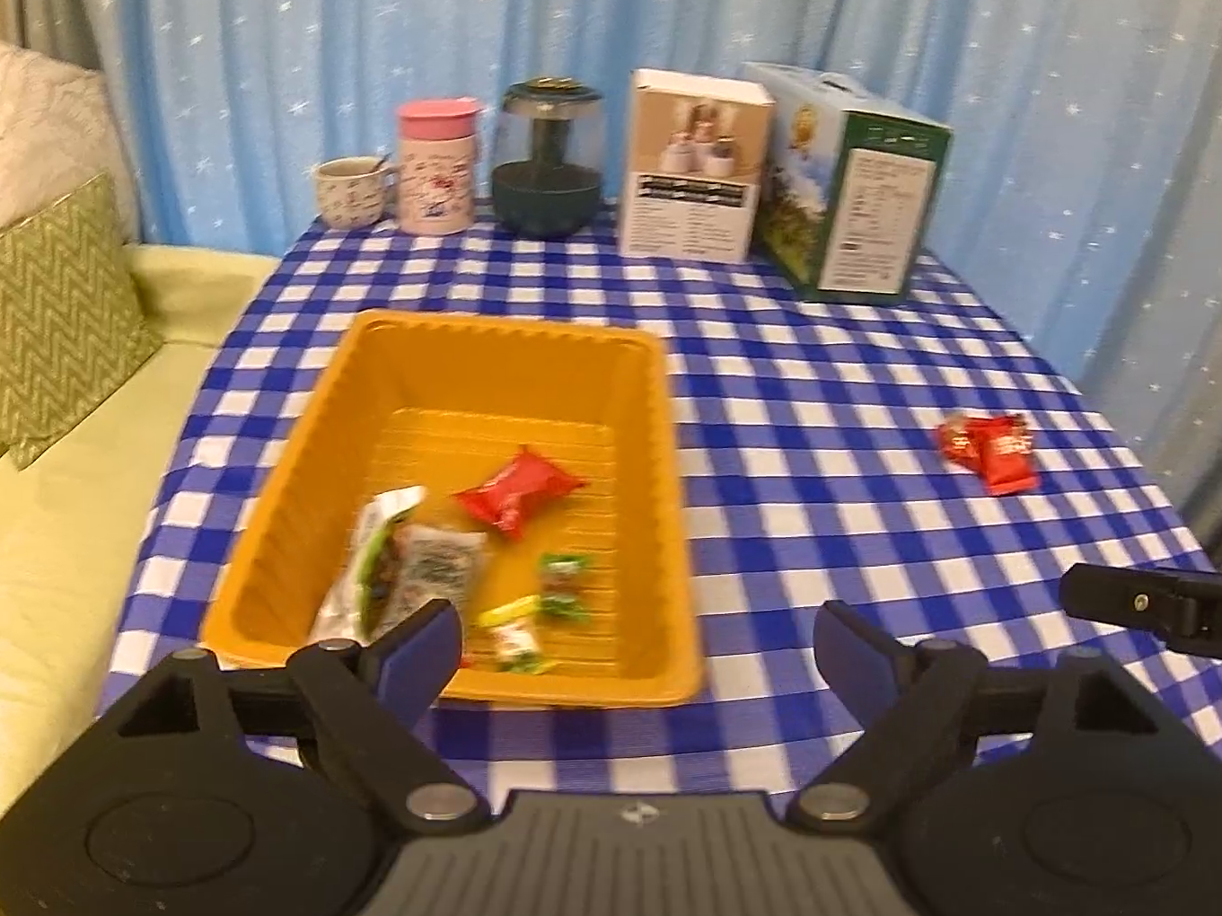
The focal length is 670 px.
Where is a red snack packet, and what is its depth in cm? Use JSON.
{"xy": [529, 480], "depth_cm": 38.7}
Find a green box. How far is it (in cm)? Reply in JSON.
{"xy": [853, 164], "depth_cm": 56.4}
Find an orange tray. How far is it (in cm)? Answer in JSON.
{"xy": [434, 403], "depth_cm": 46.0}
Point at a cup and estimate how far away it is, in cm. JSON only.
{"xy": [354, 189], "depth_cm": 64.8}
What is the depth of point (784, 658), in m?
0.348
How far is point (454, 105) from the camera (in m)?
0.650
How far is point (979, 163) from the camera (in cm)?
85.5
